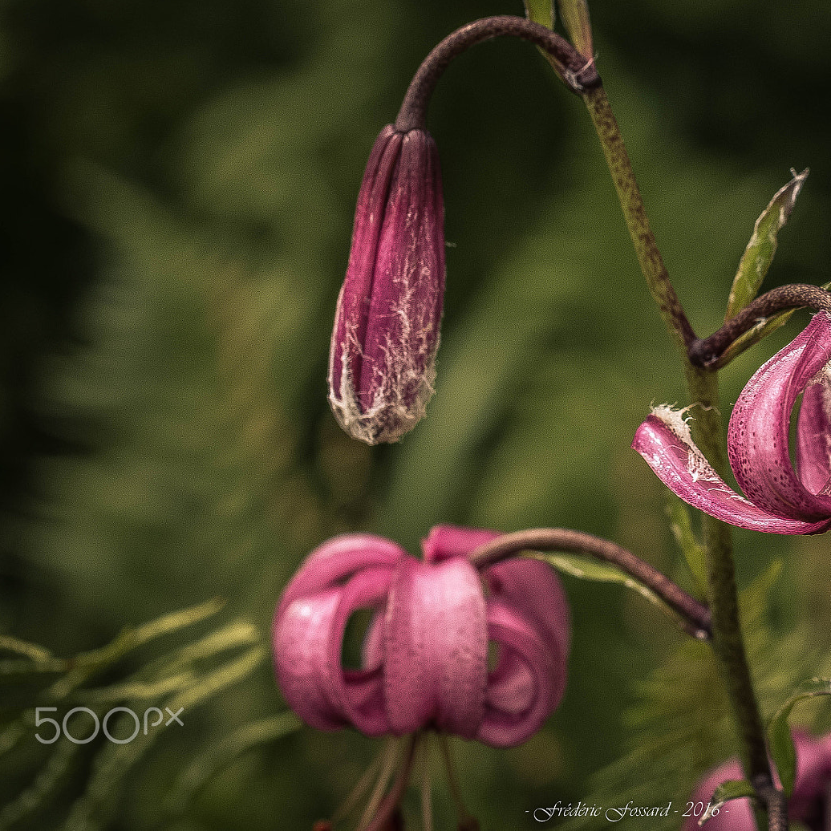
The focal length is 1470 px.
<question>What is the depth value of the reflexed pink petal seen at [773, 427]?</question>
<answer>approx. 0.132 m</answer>
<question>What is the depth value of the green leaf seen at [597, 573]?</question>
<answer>approx. 0.159 m</answer>
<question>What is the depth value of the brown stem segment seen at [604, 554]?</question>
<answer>approx. 0.158 m</answer>
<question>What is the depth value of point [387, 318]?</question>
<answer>approx. 0.152 m</answer>
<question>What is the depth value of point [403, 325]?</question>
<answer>approx. 0.152 m</answer>
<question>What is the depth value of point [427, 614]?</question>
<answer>approx. 0.161 m</answer>
